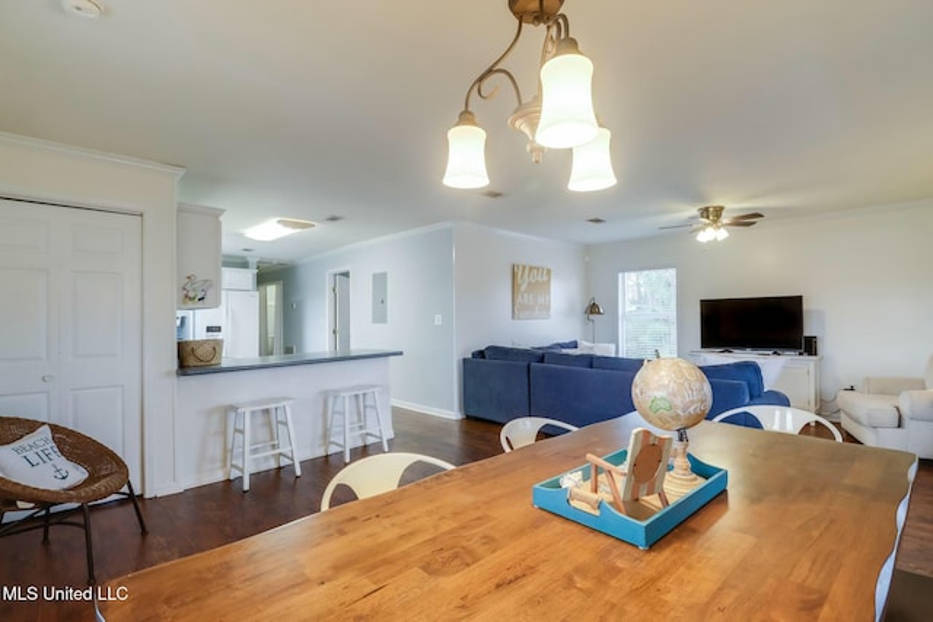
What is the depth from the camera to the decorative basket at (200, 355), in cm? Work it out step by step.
Edges: (177, 354), (223, 351)
Real span parallel to the image plane ≈ 33.8 cm
Apparent span = √((223 − 177)² + (354 − 351)²) = 46 px
Focal length ≈ 450 px
Depth = focal length × real span / apparent span = 450 × 33.8 / 46 = 330.7 cm
